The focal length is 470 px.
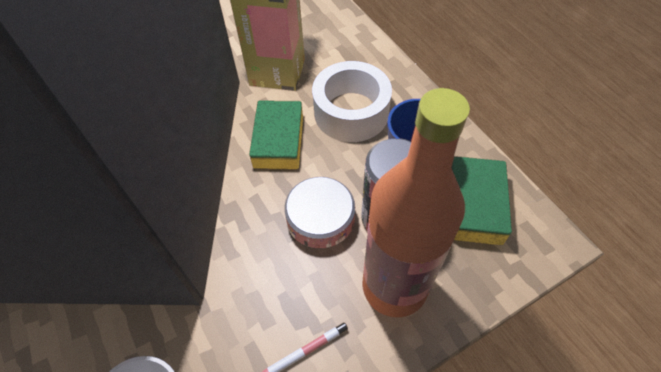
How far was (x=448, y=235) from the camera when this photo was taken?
1.190ft

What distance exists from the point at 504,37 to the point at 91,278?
196.3 cm

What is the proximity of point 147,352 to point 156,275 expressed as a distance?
4.20 inches

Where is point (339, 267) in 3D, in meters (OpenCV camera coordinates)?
(0.011, 0.096, 0.551)

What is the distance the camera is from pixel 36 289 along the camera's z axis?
49.5 cm

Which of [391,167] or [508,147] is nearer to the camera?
[391,167]

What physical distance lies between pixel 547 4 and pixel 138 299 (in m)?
2.206

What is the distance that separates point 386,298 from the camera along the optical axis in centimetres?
47.7

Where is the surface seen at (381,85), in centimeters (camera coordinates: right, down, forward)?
(7.0, -13.6, 64.1)

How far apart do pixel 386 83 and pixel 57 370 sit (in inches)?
20.36

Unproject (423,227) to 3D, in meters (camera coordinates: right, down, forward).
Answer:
(0.070, 0.031, 0.352)

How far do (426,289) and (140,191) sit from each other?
0.280 metres

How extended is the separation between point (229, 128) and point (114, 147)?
334 mm

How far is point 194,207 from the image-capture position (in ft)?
1.631

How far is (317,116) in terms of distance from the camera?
647 millimetres

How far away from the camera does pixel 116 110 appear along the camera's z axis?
1.066ft

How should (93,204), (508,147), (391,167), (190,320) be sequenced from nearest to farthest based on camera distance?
(93,204) → (391,167) → (190,320) → (508,147)

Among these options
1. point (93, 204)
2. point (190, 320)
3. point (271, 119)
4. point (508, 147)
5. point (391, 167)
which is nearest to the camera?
point (93, 204)

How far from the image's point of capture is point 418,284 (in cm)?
43.6

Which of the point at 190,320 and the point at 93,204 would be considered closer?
the point at 93,204

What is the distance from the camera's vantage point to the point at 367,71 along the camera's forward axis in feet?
2.150

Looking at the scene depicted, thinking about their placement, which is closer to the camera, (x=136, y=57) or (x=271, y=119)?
(x=136, y=57)

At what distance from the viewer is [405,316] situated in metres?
0.518
